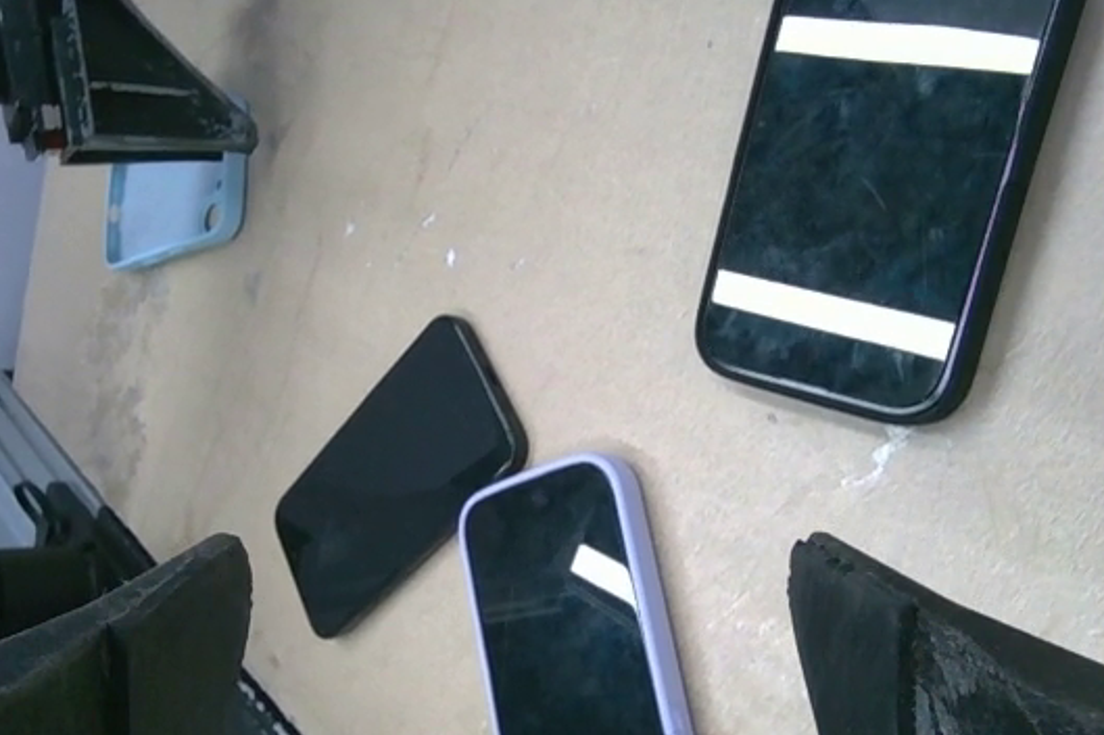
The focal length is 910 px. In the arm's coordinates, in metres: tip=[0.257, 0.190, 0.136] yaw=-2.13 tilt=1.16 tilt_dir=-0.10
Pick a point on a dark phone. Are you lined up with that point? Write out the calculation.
Dark phone: at (430, 441)
Where the gripper would land if it went straight down: (863, 540)
Error right in the picture ≈ -0.164 m
Error up in the picture ≈ 0.036 m
Picture right, in the arm's axes = (cos(yaw), sin(yaw)) = (cos(-2.13), sin(-2.13)) = (-0.531, -0.848)
Picture up, in the arm's axes = (-sin(yaw), cos(yaw)) = (0.848, -0.531)
Move = error right * picture right + error up * picture up = -0.164 * (-0.531, -0.848) + 0.036 * (0.848, -0.531) = (0.118, 0.120) m
Target = tip + move = (0.257, 0.190) + (0.118, 0.120) = (0.375, 0.310) m
Distance to move = sqrt(0.118^2 + 0.120^2) = 0.168 m
Lined up (within 0.02 m)? 0.168 >= 0.02, so no
